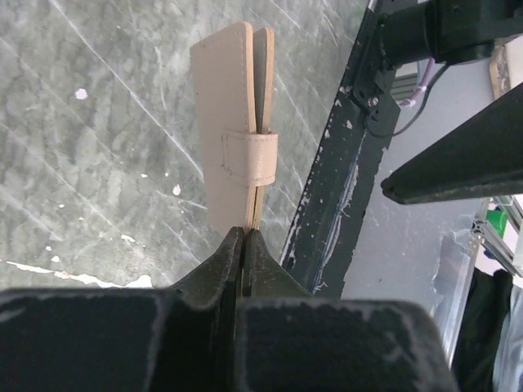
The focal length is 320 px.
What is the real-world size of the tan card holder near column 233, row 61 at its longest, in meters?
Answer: 0.082 meters.
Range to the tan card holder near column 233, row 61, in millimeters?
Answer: Estimated at 126 millimeters.
